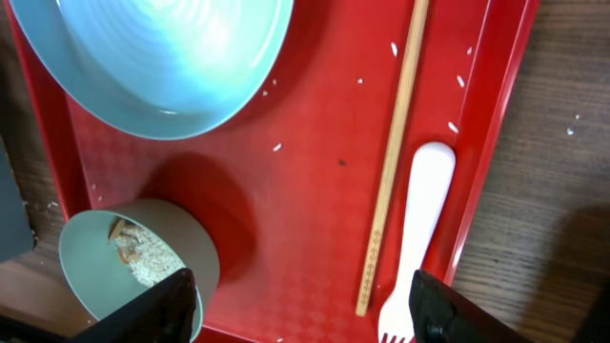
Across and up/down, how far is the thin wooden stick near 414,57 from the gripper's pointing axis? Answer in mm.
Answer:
Right by 56 millimeters, then up by 58 millimeters.
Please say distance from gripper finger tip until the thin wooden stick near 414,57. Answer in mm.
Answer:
About 124 millimeters.
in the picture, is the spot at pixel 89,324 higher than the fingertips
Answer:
Nope.
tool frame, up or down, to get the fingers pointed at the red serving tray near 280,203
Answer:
Down.
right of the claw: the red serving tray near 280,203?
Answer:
Nope.
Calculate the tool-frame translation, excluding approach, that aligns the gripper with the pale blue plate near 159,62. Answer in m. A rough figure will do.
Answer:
Left by 0.09 meters, then up by 0.05 meters.
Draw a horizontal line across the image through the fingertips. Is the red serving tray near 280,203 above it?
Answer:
Yep.
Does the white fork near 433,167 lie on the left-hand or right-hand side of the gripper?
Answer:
Right.
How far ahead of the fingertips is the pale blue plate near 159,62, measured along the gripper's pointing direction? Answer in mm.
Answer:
About 136 millimeters.
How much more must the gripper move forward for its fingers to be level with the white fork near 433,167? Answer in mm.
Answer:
About 83 millimeters.
